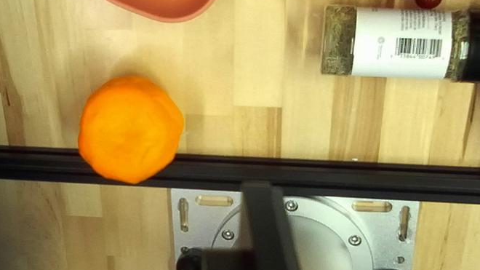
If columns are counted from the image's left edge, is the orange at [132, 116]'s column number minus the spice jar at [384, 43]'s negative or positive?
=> negative
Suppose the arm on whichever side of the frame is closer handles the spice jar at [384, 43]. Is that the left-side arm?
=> no
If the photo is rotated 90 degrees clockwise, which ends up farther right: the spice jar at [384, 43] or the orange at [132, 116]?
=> the spice jar
